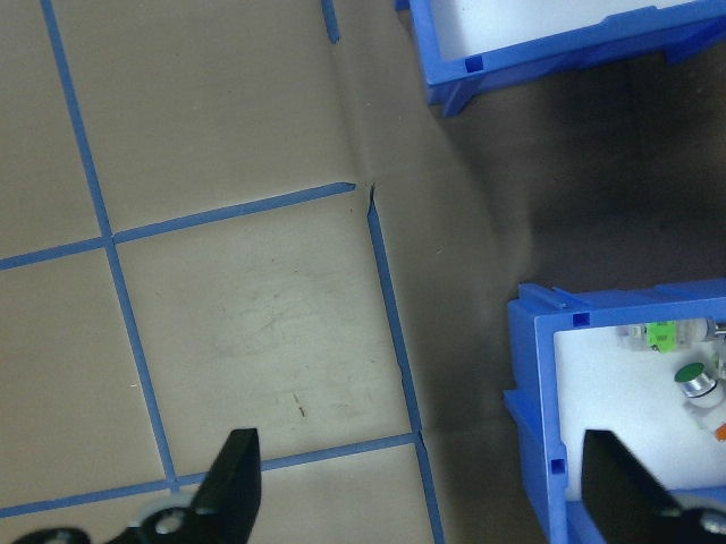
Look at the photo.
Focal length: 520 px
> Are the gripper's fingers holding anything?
No, there is nothing between the gripper's fingers.
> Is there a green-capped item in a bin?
Yes, in the lower right bin.
> Give me the range from the camera to the point at (533, 385). [centimetres]
35.5 cm
> How far would I have to move to get from the point at (533, 385) to the point at (123, 368) in a straight line in centimetres?
36.9 cm
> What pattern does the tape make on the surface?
The blue tape forms a grid of boxes.
